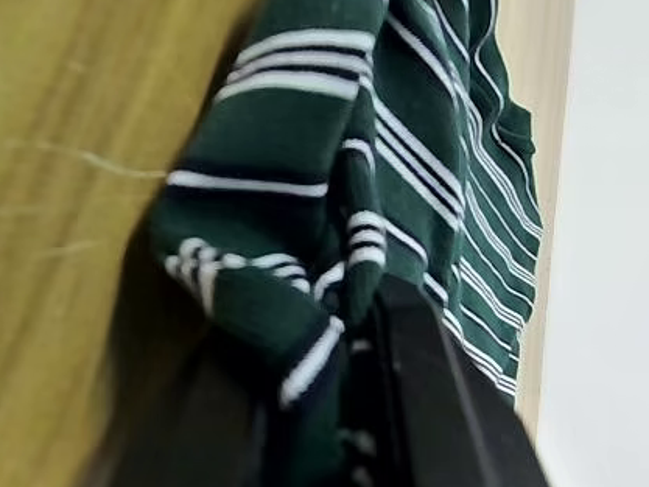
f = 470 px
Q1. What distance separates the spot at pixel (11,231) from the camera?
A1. 64 mm

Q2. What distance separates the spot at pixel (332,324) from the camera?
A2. 67 mm

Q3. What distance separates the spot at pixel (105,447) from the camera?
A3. 78 mm

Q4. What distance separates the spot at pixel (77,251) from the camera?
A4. 69 mm

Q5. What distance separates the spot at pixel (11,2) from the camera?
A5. 63 mm

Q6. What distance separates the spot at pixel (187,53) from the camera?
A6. 84 mm

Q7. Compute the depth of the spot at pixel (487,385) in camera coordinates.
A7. 69 mm

